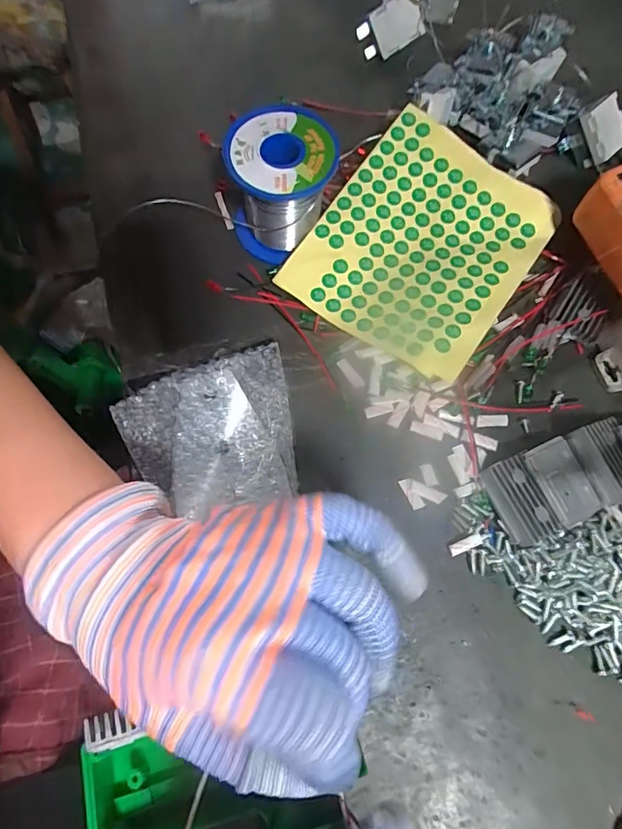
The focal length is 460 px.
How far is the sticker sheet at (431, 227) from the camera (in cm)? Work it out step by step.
Edge pixels: (476, 151), (351, 336)
Actual size: about 14.5 cm
Size in the image = sqrt((476 - 351)^2 + (336 - 151)^2) = 223 px
Depth = focal length * actual size / size in the image = 460 * 14.5 / 223 = 29.9 cm
